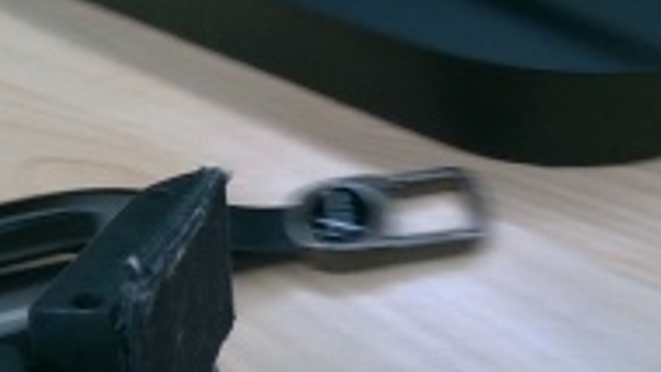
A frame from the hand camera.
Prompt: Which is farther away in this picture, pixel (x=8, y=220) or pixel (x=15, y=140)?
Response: pixel (x=15, y=140)

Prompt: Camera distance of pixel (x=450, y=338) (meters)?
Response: ~0.151 m

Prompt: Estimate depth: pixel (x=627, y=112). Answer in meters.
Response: ~0.159 m

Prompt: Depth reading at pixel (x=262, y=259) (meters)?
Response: ~0.169 m

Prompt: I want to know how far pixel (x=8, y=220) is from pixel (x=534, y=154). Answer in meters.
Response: ~0.118 m

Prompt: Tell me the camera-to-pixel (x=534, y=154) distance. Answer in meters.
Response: ~0.174 m

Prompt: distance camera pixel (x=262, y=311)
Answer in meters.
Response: ~0.162 m

